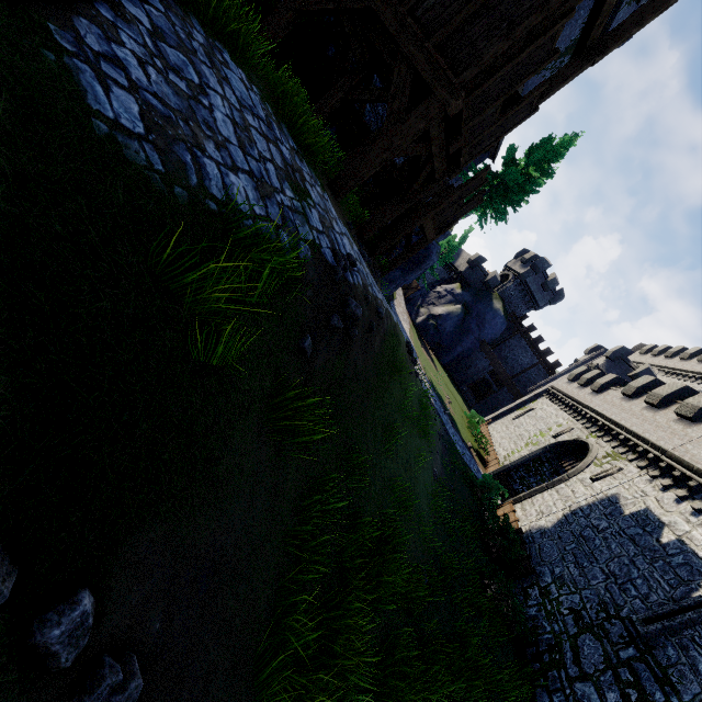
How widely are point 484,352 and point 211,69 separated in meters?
44.2

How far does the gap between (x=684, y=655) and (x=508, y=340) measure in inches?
1725

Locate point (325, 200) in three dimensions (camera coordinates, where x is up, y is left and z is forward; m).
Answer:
(2.47, 0.42, 5.75)

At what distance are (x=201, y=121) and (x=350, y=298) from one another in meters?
2.52

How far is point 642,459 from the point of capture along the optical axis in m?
17.0

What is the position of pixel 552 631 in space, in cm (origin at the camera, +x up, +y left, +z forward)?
(-923, -663, 1156)

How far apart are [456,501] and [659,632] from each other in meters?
6.29

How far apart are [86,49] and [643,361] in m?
57.2

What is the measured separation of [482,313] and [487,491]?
29.6 meters

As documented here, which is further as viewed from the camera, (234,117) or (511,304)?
(511,304)

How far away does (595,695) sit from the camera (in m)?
9.23

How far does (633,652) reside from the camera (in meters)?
9.65

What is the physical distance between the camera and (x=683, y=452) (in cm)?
1502

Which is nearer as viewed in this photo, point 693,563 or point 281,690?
point 281,690

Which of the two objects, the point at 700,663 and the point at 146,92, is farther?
the point at 700,663

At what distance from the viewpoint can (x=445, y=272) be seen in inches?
1999

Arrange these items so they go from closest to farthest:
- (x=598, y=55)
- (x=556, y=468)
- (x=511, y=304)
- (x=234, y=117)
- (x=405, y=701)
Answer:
(x=234, y=117)
(x=405, y=701)
(x=598, y=55)
(x=556, y=468)
(x=511, y=304)

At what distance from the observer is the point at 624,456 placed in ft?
59.0

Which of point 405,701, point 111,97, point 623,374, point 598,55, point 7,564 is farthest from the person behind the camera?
point 623,374

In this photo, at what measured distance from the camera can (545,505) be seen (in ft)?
59.2

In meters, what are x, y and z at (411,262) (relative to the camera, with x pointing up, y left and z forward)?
(6.96, -4.80, 27.66)

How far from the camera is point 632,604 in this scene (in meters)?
10.9

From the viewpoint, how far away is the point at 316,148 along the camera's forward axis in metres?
5.62
